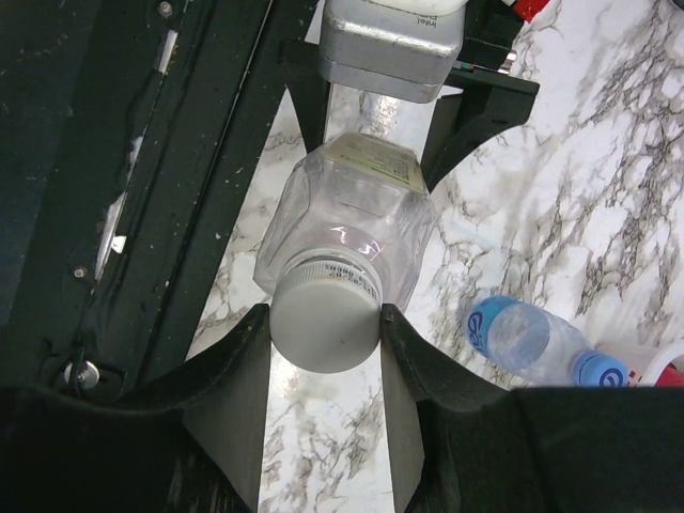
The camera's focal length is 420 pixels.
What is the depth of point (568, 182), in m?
0.43
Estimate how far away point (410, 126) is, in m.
0.40
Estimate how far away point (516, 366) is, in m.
0.35
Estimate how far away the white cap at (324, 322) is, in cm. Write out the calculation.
True size ≈ 3.9 cm
Opposite edges: (321, 372), (328, 259)
Size in pixels = √((328 − 321)² + (372 − 259)²) = 113 px
Depth = focal length × true size ÷ size in pixels = 420 × 3.9 ÷ 113 = 14.5 cm
